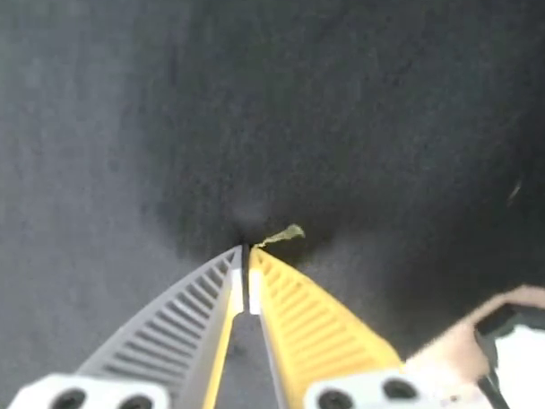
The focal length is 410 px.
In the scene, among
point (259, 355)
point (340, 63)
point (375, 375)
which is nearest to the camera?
point (375, 375)

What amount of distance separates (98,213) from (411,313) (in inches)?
4.48

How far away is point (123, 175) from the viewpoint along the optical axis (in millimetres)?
119

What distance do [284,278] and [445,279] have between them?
2.59 inches

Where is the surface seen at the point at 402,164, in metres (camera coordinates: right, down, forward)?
(0.039, -0.012, 0.123)

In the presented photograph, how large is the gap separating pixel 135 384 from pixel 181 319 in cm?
2.3

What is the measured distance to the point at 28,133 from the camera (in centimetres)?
11.0

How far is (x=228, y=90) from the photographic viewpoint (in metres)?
0.109

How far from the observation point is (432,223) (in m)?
0.134

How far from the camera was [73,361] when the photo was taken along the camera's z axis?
15.2cm

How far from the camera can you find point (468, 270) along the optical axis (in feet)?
0.470

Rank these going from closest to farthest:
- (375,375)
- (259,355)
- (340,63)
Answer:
(375,375) < (340,63) < (259,355)

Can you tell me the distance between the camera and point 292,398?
0.253ft

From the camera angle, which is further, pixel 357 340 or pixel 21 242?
pixel 21 242

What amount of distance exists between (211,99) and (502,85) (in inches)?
3.16

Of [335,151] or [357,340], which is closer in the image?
[357,340]

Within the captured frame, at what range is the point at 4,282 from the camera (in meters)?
0.133

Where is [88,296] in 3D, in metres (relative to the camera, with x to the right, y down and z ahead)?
(-0.063, 0.031, 0.139)

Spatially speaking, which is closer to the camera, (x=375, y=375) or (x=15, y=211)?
(x=375, y=375)

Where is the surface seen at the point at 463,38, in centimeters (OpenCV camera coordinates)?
(5.0, -4.3, 10.6)

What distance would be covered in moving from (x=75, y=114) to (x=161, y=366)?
70mm

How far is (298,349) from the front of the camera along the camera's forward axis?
8.8 centimetres

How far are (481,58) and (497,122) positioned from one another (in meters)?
0.020
